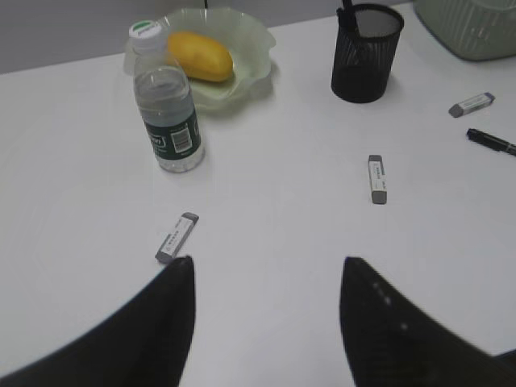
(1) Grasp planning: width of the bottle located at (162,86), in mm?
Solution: 56 millimeters
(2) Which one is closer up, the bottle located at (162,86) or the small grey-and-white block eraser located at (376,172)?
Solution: the bottle
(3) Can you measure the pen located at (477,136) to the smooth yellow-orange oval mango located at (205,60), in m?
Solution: 0.371 meters
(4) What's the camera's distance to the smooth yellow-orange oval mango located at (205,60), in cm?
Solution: 55.7 centimeters
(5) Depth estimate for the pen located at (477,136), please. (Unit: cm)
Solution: 50.0 centimeters
